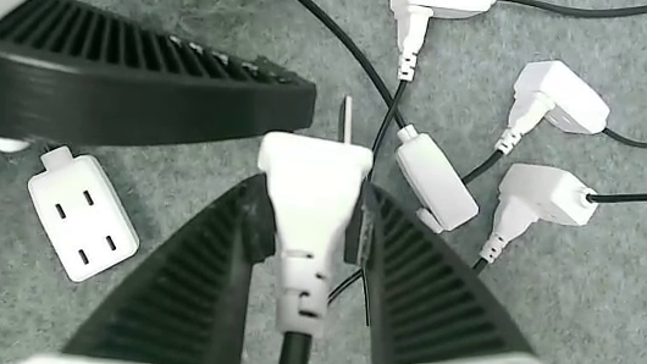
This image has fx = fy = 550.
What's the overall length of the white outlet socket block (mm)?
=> Around 58 millimetres
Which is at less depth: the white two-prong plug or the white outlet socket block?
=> The white two-prong plug
